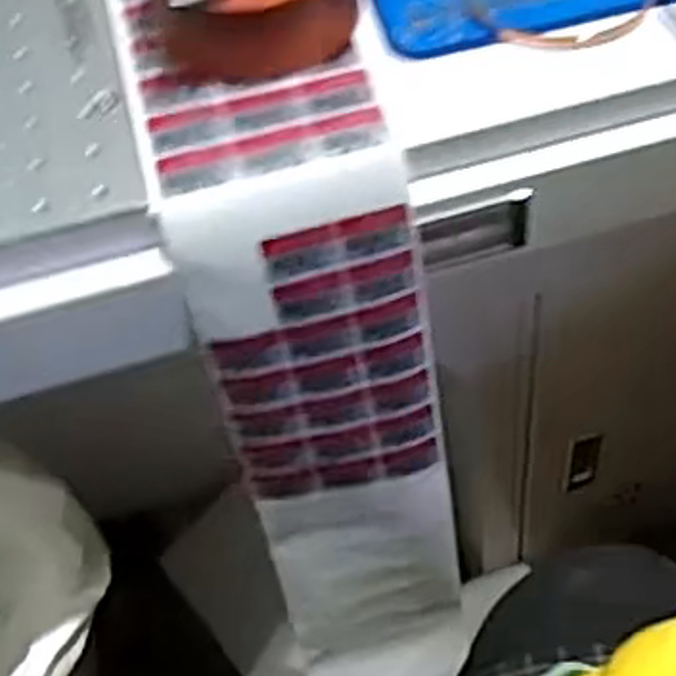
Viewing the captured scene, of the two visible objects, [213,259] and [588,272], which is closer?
[213,259]

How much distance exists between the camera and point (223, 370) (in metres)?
0.549

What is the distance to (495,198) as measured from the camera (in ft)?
1.688

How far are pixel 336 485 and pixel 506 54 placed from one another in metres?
0.255

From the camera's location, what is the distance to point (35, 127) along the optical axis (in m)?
0.508

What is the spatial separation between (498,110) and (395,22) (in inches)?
2.92

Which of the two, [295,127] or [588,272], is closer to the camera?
[295,127]

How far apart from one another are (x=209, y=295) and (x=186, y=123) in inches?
3.16

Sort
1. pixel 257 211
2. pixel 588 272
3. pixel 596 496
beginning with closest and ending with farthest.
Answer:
pixel 257 211, pixel 588 272, pixel 596 496

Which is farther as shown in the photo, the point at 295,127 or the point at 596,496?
the point at 596,496

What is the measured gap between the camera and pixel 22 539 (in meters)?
0.964

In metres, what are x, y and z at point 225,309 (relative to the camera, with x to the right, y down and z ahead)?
(-0.052, -0.014, 0.517)

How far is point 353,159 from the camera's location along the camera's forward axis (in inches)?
19.31

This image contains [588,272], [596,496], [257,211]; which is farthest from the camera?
[596,496]

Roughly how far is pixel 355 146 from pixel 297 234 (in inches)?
1.88

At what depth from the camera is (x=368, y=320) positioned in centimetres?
54.1

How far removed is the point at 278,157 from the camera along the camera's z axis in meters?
0.491

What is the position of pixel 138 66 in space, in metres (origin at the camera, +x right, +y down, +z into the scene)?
(-0.095, -0.131, 0.530)

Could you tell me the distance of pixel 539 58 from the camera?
1.671 feet

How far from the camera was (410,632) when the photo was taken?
72.1 centimetres

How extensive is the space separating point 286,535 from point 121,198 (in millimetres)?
251

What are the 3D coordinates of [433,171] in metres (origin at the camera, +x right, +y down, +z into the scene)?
(0.044, -0.077, 0.499)

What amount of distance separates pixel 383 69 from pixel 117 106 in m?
0.124
